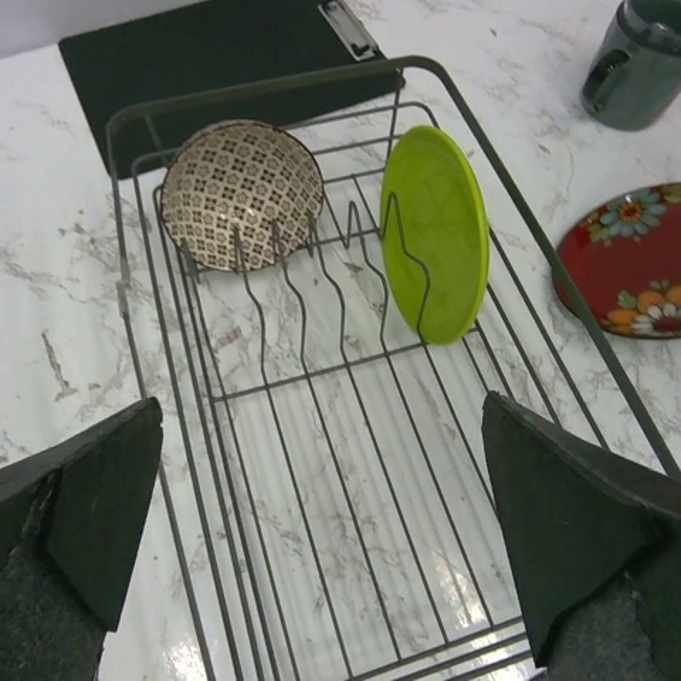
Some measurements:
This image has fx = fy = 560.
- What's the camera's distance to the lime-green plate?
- Estimated at 37.8cm.
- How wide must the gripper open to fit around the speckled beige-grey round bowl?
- 11.5cm, roughly.
